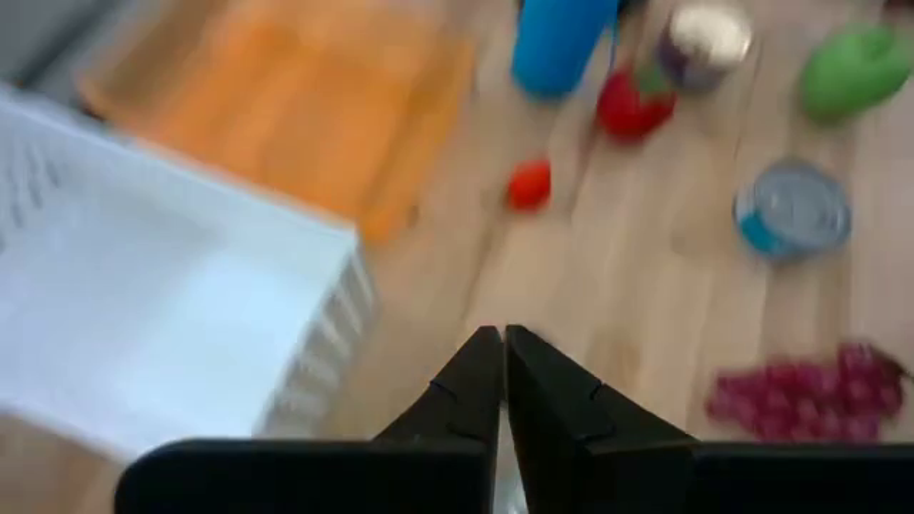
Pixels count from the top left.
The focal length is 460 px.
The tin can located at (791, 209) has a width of 3.6 inches.
